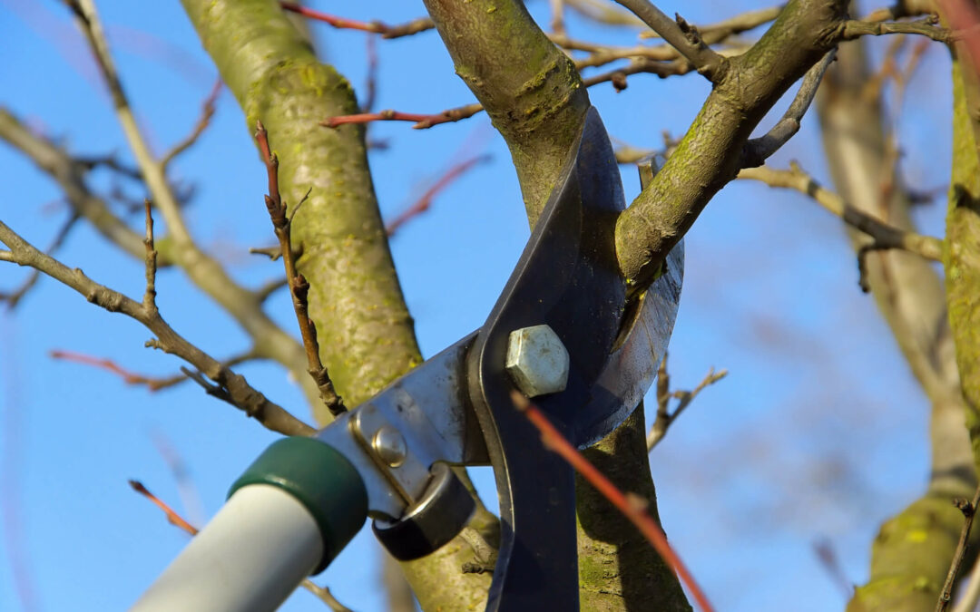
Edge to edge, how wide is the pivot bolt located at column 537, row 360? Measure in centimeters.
1.8cm
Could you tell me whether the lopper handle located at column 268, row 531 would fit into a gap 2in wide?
Yes
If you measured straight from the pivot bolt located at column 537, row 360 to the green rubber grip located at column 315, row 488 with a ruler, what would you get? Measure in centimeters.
8.9cm
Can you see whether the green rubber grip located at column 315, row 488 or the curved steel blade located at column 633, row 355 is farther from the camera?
The curved steel blade
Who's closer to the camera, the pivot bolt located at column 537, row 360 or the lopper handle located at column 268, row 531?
The lopper handle
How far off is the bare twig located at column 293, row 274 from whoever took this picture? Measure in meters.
0.440m
